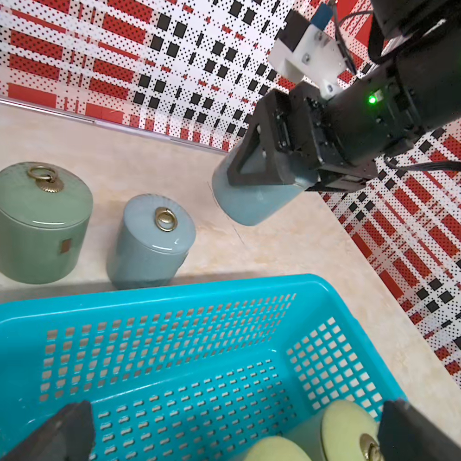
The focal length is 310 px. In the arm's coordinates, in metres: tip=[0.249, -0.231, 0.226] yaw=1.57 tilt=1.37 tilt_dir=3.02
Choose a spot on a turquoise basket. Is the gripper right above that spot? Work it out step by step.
Turquoise basket: at (200, 367)
Where the gripper would land: below the picture
Offset right in the picture ≈ 0.073 m
Offset up in the picture ≈ 0.137 m
Picture right, in the arm's axes = (cos(yaw), sin(yaw)) = (cos(1.57), sin(1.57)) = (0.001, 1.000)
Picture up, in the arm's axes = (-sin(yaw), cos(yaw)) = (-1.000, 0.001)
Move = offset right × picture right + offset up × picture up = 0.073 × (0.001, 1.000) + 0.137 × (-1.000, 0.001) = (-0.137, 0.073) m
New position = tip + move = (0.249, -0.231) + (-0.137, 0.073) = (0.112, -0.158) m
Length of the move = √((-0.137)² + 0.073²) = 0.155 m
Lined up (within 0.02 m)? 0.155 ≥ 0.02, so no
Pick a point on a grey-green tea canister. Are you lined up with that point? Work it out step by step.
Grey-green tea canister: at (42, 199)
Where the gripper would land: below the picture
Offset right in the picture ≈ -0.123 m
Offset up in the picture ≈ 0.194 m
Picture right, in the arm's axes = (cos(yaw), sin(yaw)) = (cos(1.57), sin(1.57)) = (0.001, 1.000)
Picture up, in the arm's axes = (-sin(yaw), cos(yaw)) = (-1.000, 0.001)
Move = offset right × picture right + offset up × picture up = -0.123 × (0.001, 1.000) + 0.194 × (-1.000, 0.001) = (-0.194, -0.123) m
New position = tip + move = (0.249, -0.231) + (-0.194, -0.123) = (0.055, -0.354) m
Length of the move = √((-0.194)² + (-0.123)²) = 0.230 m
Lined up (within 0.02 m)? 0.230 ≥ 0.02, so no
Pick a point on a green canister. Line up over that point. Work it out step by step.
Green canister: at (336, 437)
Where the gripper would land: below the picture
Offset right in the picture ≈ 0.169 m
Offset up in the picture ≈ 0.062 m
Picture right, in the arm's axes = (cos(yaw), sin(yaw)) = (cos(1.57), sin(1.57)) = (0.001, 1.000)
Picture up, in the arm's axes = (-sin(yaw), cos(yaw)) = (-1.000, 0.001)
Move = offset right × picture right + offset up × picture up = 0.169 × (0.001, 1.000) + 0.062 × (-1.000, 0.001) = (-0.062, 0.169) m
New position = tip + move = (0.249, -0.231) + (-0.062, 0.169) = (0.187, -0.062) m
Length of the move = √((-0.062)² + 0.169²) = 0.180 m
Already lined up (within 0.02 m)? 0.180 ≥ 0.02, so no
